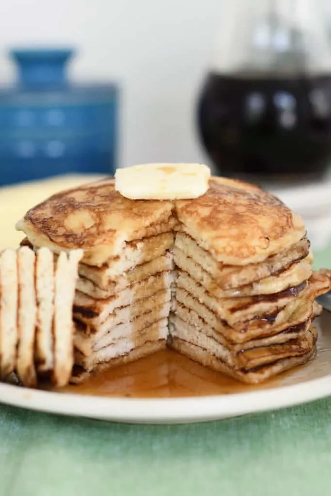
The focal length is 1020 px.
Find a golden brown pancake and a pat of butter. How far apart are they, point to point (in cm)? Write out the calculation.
Golden brown pancake: pixel (203, 217), depth ≈ 39.9 cm
Pat of butter: pixel (163, 181), depth ≈ 40.9 cm
Difference across the image ≈ 2.2 cm
Depth difference = 40.9 - 39.9 = 1.0 cm
Distance = sqrt(difference across the image^2 + depth difference^2) = sqrt(2.2^2 + 1.0^2) = 2.4 cm
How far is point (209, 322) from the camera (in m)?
0.404
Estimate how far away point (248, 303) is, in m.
0.383
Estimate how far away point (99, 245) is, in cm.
38.3
